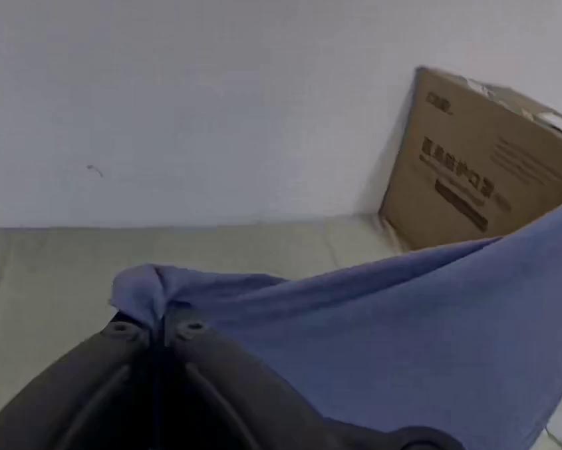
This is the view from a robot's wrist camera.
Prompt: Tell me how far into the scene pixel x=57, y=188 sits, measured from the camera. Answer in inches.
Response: 32.2

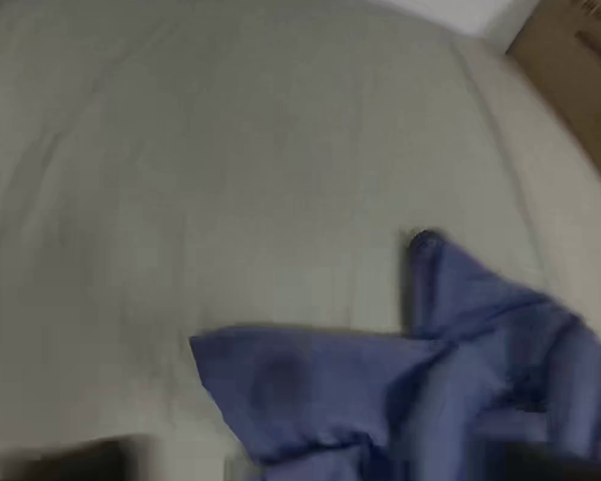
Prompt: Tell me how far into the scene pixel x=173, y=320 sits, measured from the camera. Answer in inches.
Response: 7.3

